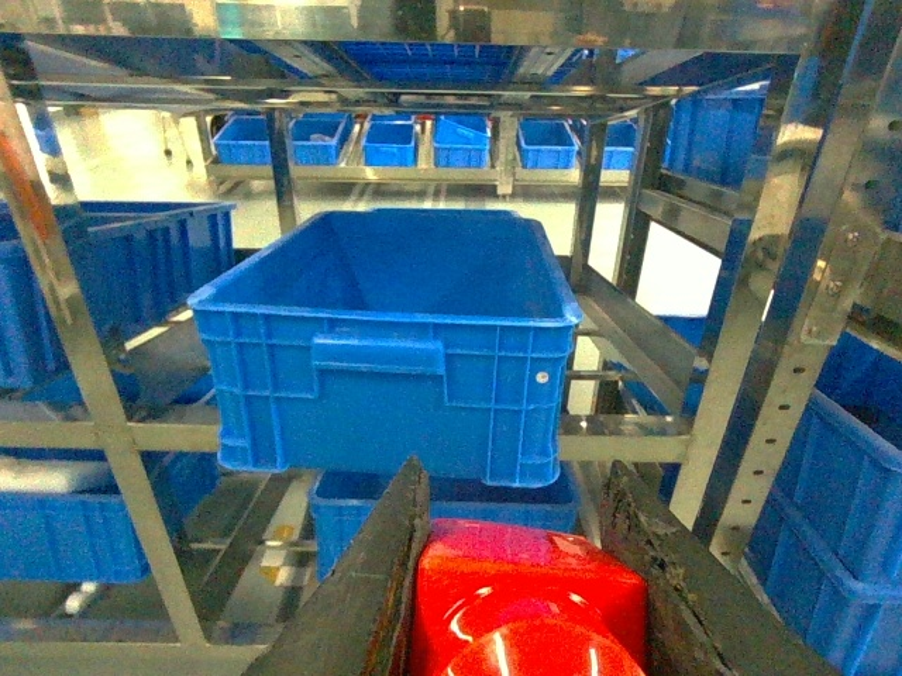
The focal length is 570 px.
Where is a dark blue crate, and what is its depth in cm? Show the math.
Position in the image: (388, 345)
Edge pixels: (198, 328), (570, 353)
Span in the image = √((570 - 198)² + (353 - 328)²) = 373 px
Physical span ≈ 30.9 cm
Depth = focal length · physical span / span in the image = 570 · 30.9 / 373 = 47.2 cm
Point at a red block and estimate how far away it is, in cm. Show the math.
Position in the image: (524, 600)
Edge pixels: (416, 597), (646, 597)
Span in the image = 646 - 416 = 230 px
Physical span ≈ 3.1 cm
Depth = focal length · physical span / span in the image = 570 · 3.1 / 230 = 7.7 cm
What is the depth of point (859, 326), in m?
0.629
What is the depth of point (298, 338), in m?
0.462
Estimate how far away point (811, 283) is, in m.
0.565
